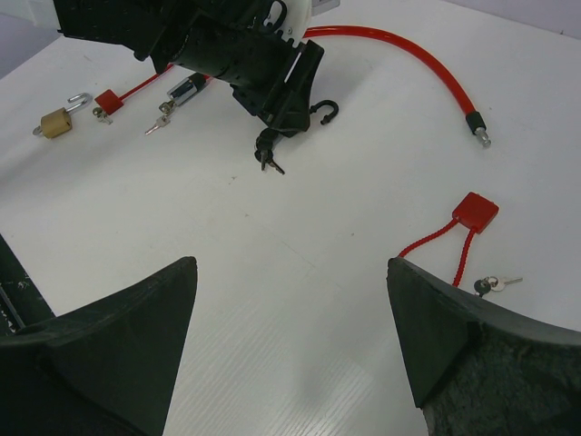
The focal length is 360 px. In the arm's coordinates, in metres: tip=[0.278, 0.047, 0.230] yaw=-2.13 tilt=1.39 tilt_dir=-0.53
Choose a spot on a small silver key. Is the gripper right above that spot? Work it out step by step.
Small silver key: pixel (497, 283)
Going straight down, the gripper lands at: (334, 352)
Error right in the image ~ 0.160 m
Error up in the image ~ 0.058 m
Image right, in the arm's axes = (cos(yaw), sin(yaw)) = (cos(-2.13), sin(-2.13)) = (-0.531, -0.848)
Image up, in the arm's axes = (-sin(yaw), cos(yaw)) = (0.848, -0.531)
Move = error right * image right + error up * image up = 0.160 * (-0.531, -0.848) + 0.058 * (0.848, -0.531) = (-0.036, -0.166) m
Target = tip + move = (0.278, 0.047) + (-0.036, -0.166) = (0.242, -0.119) m
Length of the move = sqrt((-0.036)**2 + (-0.166)**2) = 0.170 m
Lined up (within 0.02 m)? 0.170 >= 0.02, so no
